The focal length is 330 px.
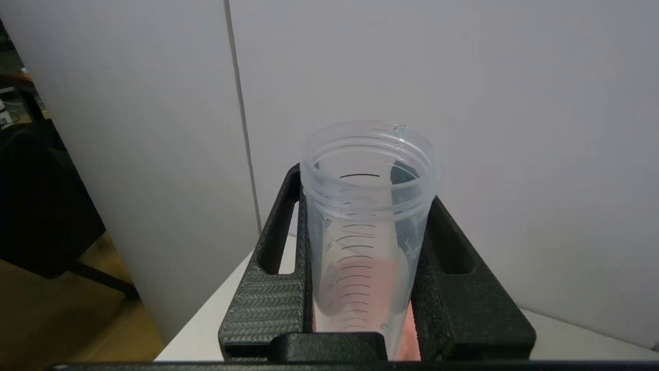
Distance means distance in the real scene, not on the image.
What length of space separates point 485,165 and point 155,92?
0.337m

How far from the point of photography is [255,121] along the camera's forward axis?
0.329 metres

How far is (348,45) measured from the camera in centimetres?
25.5

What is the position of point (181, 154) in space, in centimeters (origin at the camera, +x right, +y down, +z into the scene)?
(-17.4, -3.5, 39.9)

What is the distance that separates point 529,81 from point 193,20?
27.4 cm

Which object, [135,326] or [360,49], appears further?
[135,326]

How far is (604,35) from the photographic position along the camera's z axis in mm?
192

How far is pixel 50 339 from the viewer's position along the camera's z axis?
111.0 cm

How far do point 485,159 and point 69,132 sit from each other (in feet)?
1.771

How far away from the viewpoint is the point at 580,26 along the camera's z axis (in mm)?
194

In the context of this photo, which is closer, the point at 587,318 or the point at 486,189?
the point at 486,189

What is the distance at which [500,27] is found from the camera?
21.0 centimetres

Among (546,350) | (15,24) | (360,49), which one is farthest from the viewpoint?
(15,24)

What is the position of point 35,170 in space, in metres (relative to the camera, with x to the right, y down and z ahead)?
(-0.670, -0.028, 0.757)

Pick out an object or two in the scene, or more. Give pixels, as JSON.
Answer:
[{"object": "clear graduated test tube", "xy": [367, 155]}]

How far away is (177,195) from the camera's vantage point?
0.451 m

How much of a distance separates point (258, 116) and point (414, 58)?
157mm

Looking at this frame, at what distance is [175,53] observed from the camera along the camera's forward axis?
0.320m
